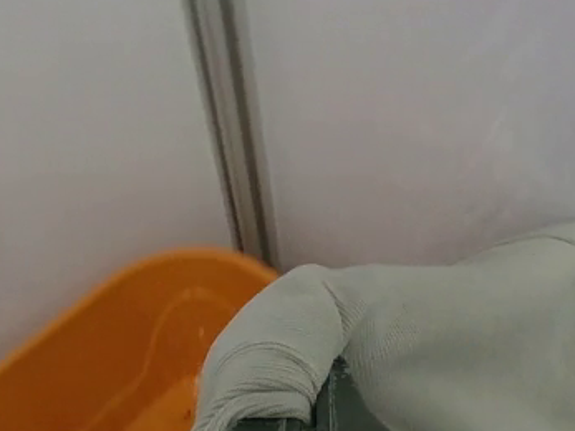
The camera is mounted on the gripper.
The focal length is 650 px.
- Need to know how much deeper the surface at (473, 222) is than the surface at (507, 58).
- Roughly 6.4 cm.
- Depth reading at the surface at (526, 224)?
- Maybe 29.5 cm.
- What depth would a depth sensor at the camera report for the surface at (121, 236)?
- Close to 48.4 cm.
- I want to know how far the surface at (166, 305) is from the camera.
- The surface at (166, 305) sits about 49.1 cm away.
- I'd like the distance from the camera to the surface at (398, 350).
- About 16.6 cm from the camera.
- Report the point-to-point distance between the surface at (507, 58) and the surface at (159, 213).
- Estimated: 30.3 cm.
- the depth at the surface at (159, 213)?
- Roughly 49.5 cm.
